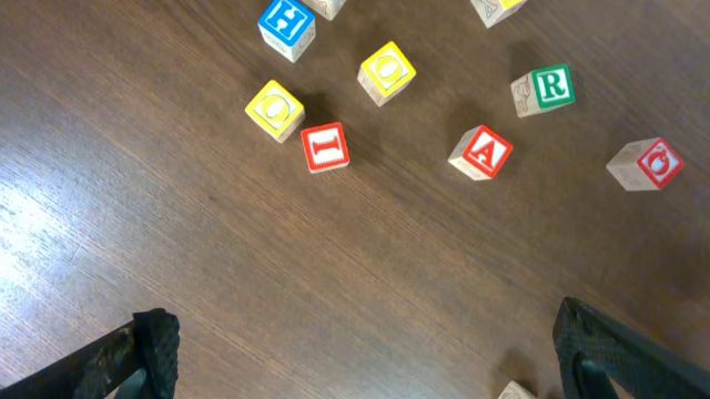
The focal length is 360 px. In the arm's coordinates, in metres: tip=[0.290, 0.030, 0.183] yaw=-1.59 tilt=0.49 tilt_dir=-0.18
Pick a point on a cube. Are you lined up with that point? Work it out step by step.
Cube: pixel (388, 72)
Spot straight below the gripper: (333, 247)
Error right in the picture ≈ 0.037 m
Error up in the picture ≈ 0.131 m
Picture right, in the arm's axes = (cos(yaw), sin(yaw)) = (cos(-1.59), sin(-1.59)) = (-0.019, -1.000)
Picture up, in the arm's axes = (-sin(yaw), cos(yaw)) = (1.000, -0.019)
Move = error right * picture right + error up * picture up = 0.037 * (-0.019, -1.000) + 0.131 * (1.000, -0.019) = (0.130, -0.039) m
New position = tip + move = (0.290, 0.030) + (0.130, -0.039) = (0.420, -0.009) m
Distance to move = sqrt(0.130^2 + (-0.039)^2) = 0.136 m
Lined up (within 0.02 m)? 0.136 >= 0.02, so no
